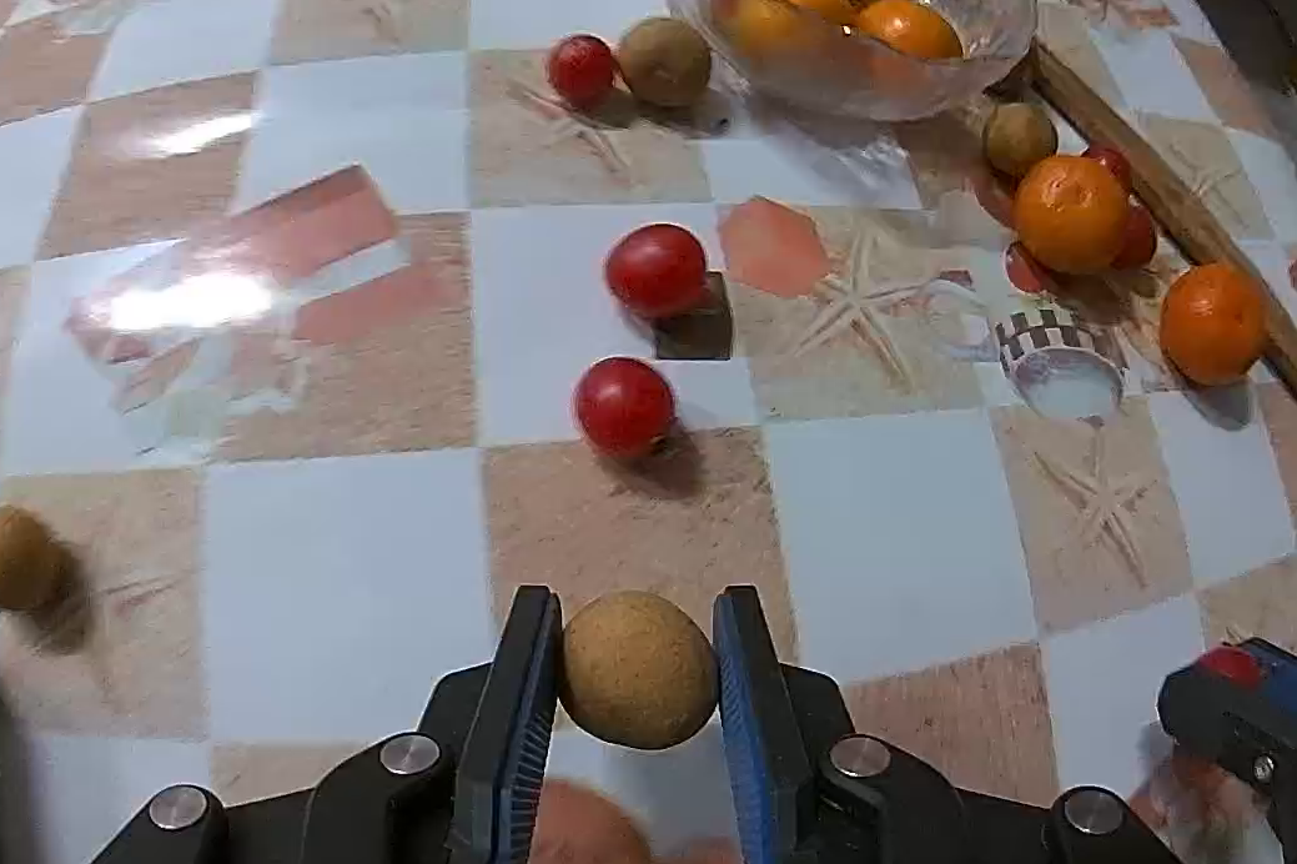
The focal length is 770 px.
A robot computes the horizontal offset from the tan round fruit located at x=1021, y=135 to the brown fruit located at x=662, y=56 in image pixels, with x increasing rightward. Is that offset negative or positive?
Negative
If a tool must reach the brown fruit located at x=662, y=56 from the side facing the tan round fruit located at x=1021, y=135, is that left or right, from the camera's view?
Right
